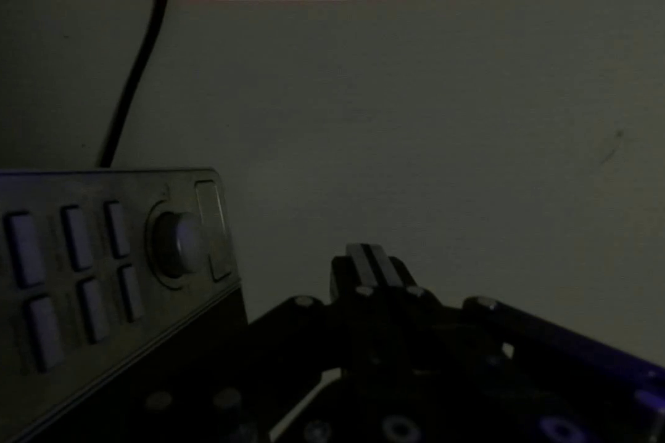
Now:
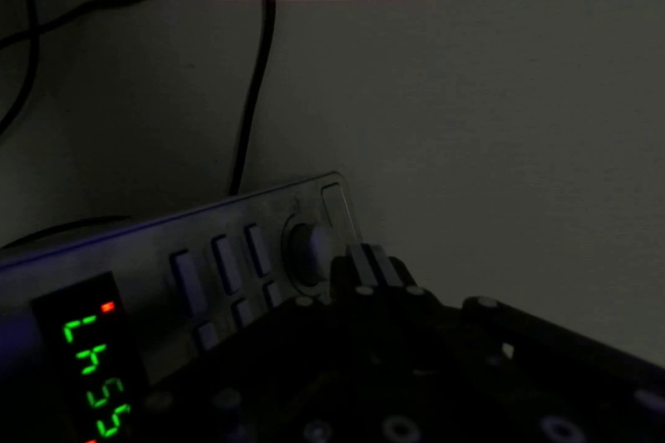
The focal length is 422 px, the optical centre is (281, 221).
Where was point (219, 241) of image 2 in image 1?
[70, 211]
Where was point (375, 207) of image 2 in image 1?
[247, 210]
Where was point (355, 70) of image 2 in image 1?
[241, 74]
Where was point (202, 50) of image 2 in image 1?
[81, 23]
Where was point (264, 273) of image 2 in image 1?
[122, 255]
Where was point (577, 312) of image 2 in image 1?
hidden
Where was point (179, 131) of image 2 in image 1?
[43, 106]
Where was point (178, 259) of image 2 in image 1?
[14, 220]
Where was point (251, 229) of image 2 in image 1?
[111, 206]
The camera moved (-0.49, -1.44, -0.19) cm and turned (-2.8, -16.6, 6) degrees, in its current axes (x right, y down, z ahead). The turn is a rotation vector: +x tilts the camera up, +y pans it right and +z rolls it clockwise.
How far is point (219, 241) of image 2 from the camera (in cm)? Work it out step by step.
In image 1: (70, 211)
Lens distortion: small
Without the rotation = (70, 211) rotated by (2.8, 16.6, -6) degrees = (206, 206)
Parallax in y = 206 - 241 = -35 px
Pixels from centre = 206 - 221 = -15 px
Depth = (focal length · move down - pixels from centre · move ahead) / parallax = (422 · (-1.44) - (-15) · (-0.19)) / (-35) = (-607.68 - 2.85) / (-35) = -610.53 / (-35) = 17.4 cm
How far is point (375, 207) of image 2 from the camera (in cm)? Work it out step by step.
In image 1: (247, 210)
Lens distortion: small
Without the rotation = (247, 210) rotated by (2.8, 16.6, -6) degrees = (368, 186)
Parallax in y = 186 - 207 = -21 px
Pixels from centre = 186 - 221 = -35 px
Depth = (focal length · move down - pixels from centre · move ahead) / parallax = (422 · (-1.44) - (-35) · (-0.19)) / (-21) = (-607.68 - 6.65) / (-21) = -614.33 / (-21) = 29.3 cm
